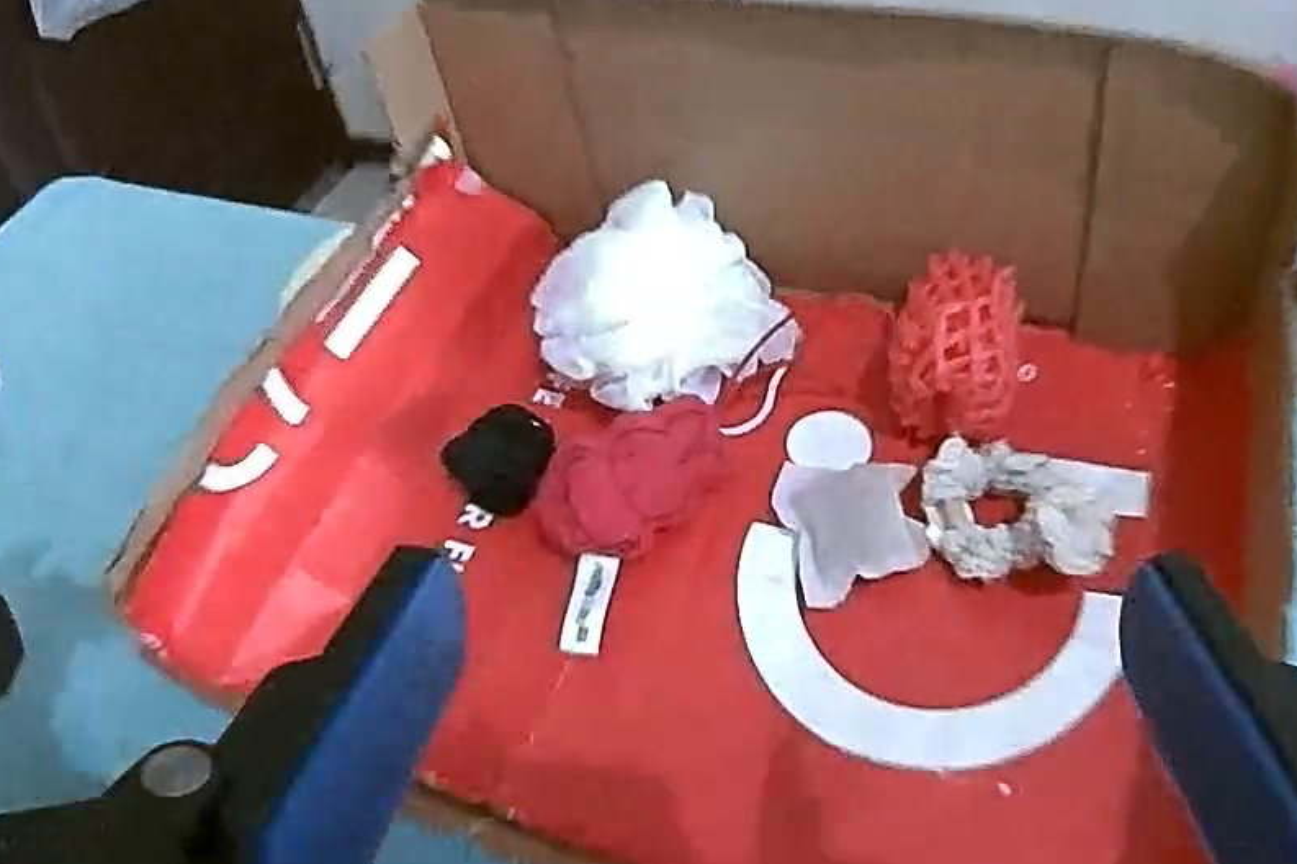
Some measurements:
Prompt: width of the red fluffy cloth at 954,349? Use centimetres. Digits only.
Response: 4.5

